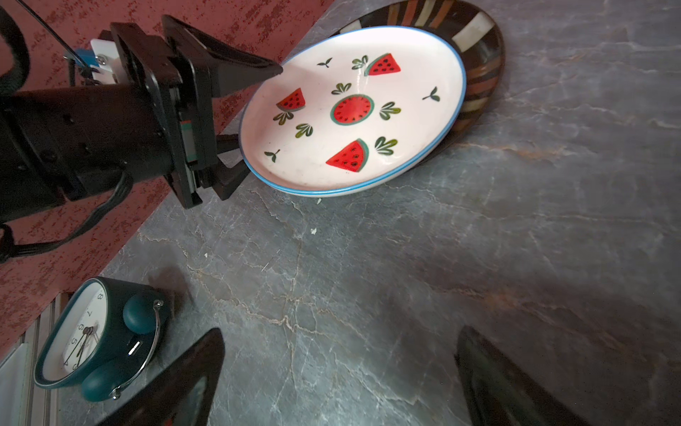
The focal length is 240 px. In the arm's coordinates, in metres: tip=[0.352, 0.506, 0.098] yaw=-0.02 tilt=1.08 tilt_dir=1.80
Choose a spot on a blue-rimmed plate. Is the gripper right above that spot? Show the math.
Blue-rimmed plate: pixel (344, 121)
Spot straight below the gripper: (386, 351)
Offset right in the picture ≈ -0.010 m
Offset up in the picture ≈ 0.177 m
Picture right, in the arm's axes = (cos(yaw), sin(yaw)) = (cos(-0.02), sin(-0.02)) = (1.000, -0.020)
Picture up, in the arm's axes = (-sin(yaw), cos(yaw)) = (0.020, 1.000)
Move = offset right · picture right + offset up · picture up = -0.010 · (1.000, -0.020) + 0.177 · (0.020, 1.000) = (-0.006, 0.177) m
Target = tip + move = (0.352, 0.506) + (-0.006, 0.177) = (0.346, 0.683) m
Length of the move = √((-0.006)² + 0.177²) = 0.177 m
Lined up (within 0.02 m)? 0.177 ≥ 0.02, so no
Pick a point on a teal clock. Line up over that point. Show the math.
Teal clock: pixel (103, 339)
Spot straight below the gripper: (386, 351)
Offset right in the picture ≈ -0.223 m
Offset up in the picture ≈ 0.013 m
Picture right, in the arm's axes = (cos(yaw), sin(yaw)) = (cos(-0.02), sin(-0.02)) = (1.000, -0.020)
Picture up, in the arm's axes = (-sin(yaw), cos(yaw)) = (0.020, 1.000)
Move = offset right · picture right + offset up · picture up = -0.223 · (1.000, -0.020) + 0.013 · (0.020, 1.000) = (-0.223, 0.017) m
Target = tip + move = (0.352, 0.506) + (-0.223, 0.017) = (0.129, 0.523) m
Length of the move = √((-0.223)² + 0.017²) = 0.224 m
Lined up already (within 0.02 m)? 0.224 ≥ 0.02, so no
